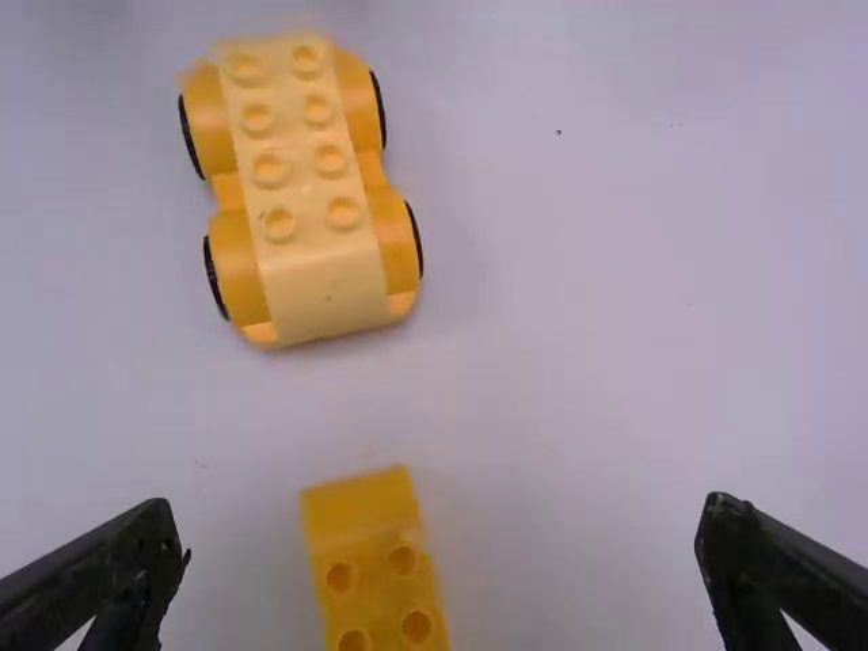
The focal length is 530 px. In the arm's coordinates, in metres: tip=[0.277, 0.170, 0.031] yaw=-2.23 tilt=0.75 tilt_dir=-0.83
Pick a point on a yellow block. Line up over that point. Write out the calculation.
Yellow block: pixel (373, 562)
Going straight down, the gripper lands at: (410, 513)
Offset right in the image ≈ -0.009 m
Offset up in the image ≈ -0.011 m
Image right, in the arm's axes = (cos(yaw), sin(yaw)) = (cos(-2.23), sin(-2.23)) = (-0.612, -0.790)
Image up, in the arm's axes = (-sin(yaw), cos(yaw)) = (0.790, -0.612)
Move = offset right × image right + offset up × image up = -0.009 × (-0.612, -0.790) + (-0.011) × (0.790, -0.612) = (-0.003, 0.014) m
Goal = tip + move = (0.277, 0.170) + (-0.003, 0.014) = (0.274, 0.184) m
Length of the move = √((-0.003)² + 0.014²) = 0.014 m
Lined up before the move (within 0.02 m)? 0.014 < 0.02, so yes
